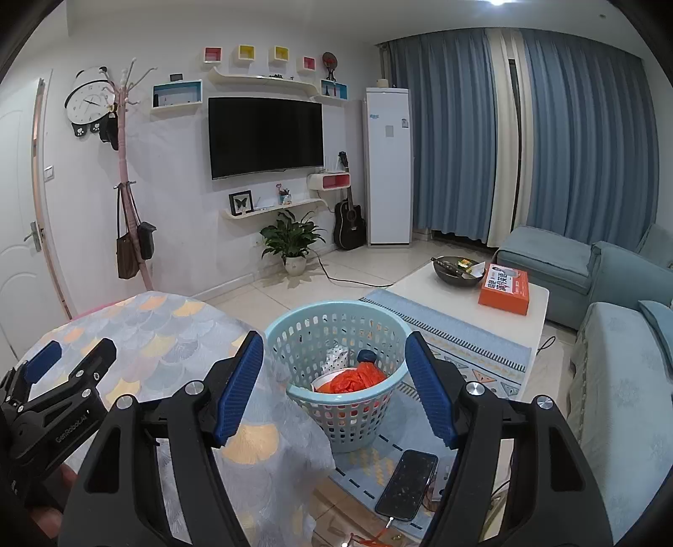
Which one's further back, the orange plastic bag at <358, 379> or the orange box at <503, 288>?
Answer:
The orange box.
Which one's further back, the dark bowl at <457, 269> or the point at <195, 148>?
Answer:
The point at <195, 148>.
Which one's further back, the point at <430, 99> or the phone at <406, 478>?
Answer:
The point at <430, 99>.
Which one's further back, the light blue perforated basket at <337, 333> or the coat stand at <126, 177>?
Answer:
The coat stand.
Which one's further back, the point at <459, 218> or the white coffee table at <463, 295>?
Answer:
The point at <459, 218>.
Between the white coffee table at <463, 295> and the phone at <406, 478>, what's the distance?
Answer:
~0.831m.
